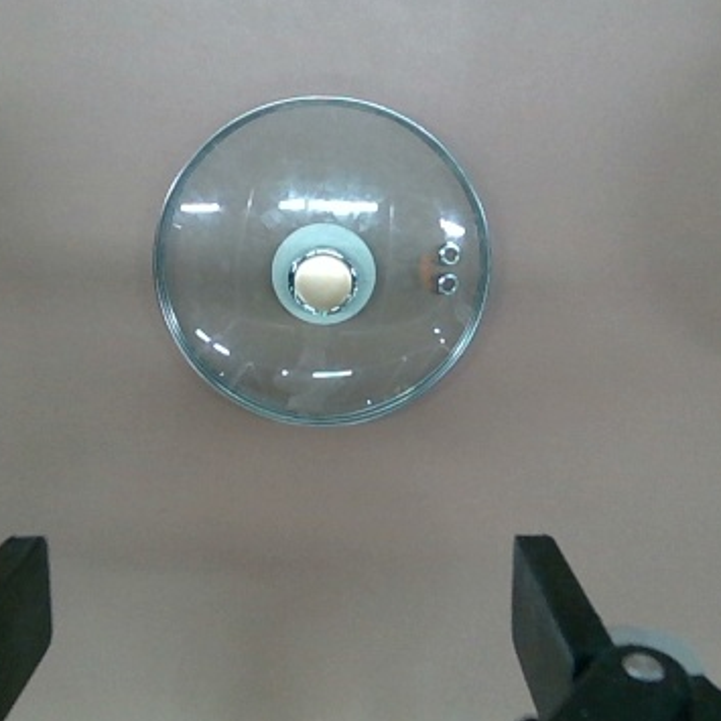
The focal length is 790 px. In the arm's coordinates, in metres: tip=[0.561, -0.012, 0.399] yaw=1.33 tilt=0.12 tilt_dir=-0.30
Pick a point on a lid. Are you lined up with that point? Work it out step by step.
Lid: pixel (323, 238)
Spot straight below the gripper: (321, 234)
Error right in the image ~ 0.002 m
Error up in the image ~ -0.004 m
Image right, in the arm's axes = (cos(yaw), sin(yaw)) = (cos(1.33), sin(1.33)) = (0.238, 0.971)
Image up, in the arm's axes = (-sin(yaw), cos(yaw)) = (-0.971, 0.238)
Move = error right * image right + error up * image up = 0.002 * (0.238, 0.971) + (-0.004) * (-0.971, 0.238) = (0.004, 0.001) m
Target = tip + move = (0.561, -0.012) + (0.004, 0.001) = (0.565, -0.011) m
Distance to move = sqrt(0.004**2 + 0.001**2) = 0.004 m
Lined up (within 0.02 m)? 0.004 < 0.02, so yes
